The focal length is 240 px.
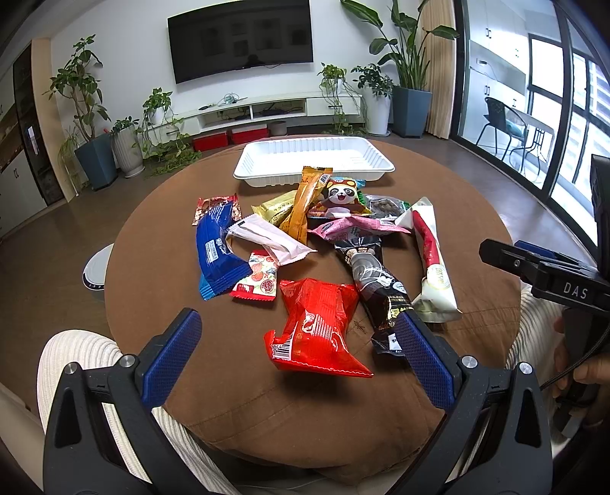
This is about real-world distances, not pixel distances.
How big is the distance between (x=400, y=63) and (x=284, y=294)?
274.1 cm

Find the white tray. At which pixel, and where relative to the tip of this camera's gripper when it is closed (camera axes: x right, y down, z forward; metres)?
[263,177], offset (-0.055, -0.142, 0.231)

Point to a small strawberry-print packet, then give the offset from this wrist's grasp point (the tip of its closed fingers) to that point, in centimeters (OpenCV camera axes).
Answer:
(257, 280), offset (-3.7, -0.1, 8.3)

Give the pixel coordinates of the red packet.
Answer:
(318, 324)

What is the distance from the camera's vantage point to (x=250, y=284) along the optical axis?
21.2 cm

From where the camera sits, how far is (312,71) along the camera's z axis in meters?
1.874

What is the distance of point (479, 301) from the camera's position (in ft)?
0.587

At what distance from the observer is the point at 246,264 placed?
0.723 ft

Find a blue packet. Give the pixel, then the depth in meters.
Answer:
(217, 253), 0.215 meters

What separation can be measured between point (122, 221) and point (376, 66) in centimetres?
275.4

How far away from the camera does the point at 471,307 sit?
17.6 cm

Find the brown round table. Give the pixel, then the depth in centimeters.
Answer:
(236,396), 14.3 centimeters

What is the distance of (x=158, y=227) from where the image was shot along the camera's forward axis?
0.323 metres

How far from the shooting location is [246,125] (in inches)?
80.62

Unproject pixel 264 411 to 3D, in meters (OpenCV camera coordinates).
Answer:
(-0.024, 0.119, 0.134)

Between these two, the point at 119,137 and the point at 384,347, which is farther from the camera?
the point at 119,137

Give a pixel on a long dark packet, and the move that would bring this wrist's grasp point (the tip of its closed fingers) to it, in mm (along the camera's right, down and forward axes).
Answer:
[376,284], offset (64, -2, 50)

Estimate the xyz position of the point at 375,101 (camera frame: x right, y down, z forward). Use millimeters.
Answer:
(772, -1423, 1909)

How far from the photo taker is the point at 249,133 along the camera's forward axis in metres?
2.085

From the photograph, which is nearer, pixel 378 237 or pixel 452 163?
pixel 378 237

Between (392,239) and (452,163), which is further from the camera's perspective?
(452,163)

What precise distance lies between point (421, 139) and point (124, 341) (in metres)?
2.893

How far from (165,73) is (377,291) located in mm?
2661
